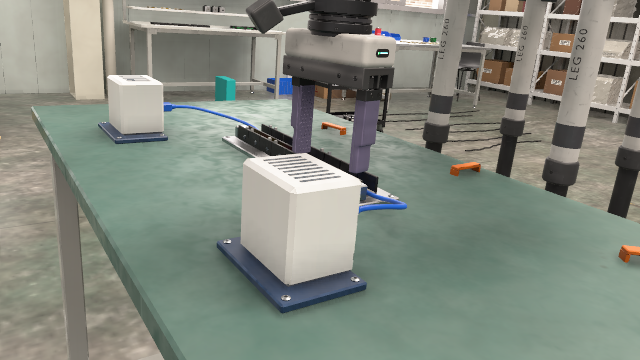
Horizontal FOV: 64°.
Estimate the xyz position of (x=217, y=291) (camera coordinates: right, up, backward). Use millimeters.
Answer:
(-85, -92, -426)

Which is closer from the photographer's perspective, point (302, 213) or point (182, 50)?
point (302, 213)

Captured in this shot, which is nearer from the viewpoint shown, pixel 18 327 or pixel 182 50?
pixel 18 327

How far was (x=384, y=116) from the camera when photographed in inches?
182.30

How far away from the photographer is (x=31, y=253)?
214.9 cm

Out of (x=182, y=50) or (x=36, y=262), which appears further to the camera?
(x=182, y=50)

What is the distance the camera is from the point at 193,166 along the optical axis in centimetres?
74.4

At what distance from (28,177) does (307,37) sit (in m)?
3.021

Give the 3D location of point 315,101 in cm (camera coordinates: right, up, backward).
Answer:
(-5.5, 96.5, -634.2)

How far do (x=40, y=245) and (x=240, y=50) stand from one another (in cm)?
475.4

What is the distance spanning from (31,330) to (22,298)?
21.9cm

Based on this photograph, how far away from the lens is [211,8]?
584.1cm

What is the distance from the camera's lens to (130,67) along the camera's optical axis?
5.894m

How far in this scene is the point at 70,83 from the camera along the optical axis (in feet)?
18.165

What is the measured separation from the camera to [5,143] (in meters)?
3.627

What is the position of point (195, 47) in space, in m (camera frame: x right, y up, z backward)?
(-1.504, 1.601, -6.234)

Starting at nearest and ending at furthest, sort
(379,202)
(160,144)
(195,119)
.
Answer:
1. (379,202)
2. (160,144)
3. (195,119)

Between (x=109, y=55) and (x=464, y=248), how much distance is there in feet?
18.727

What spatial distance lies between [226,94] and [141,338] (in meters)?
3.893

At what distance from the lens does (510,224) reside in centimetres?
62.2

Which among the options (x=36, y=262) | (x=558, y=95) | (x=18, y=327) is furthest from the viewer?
(x=558, y=95)

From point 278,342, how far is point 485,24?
9218 mm

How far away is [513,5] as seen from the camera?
24.884 ft
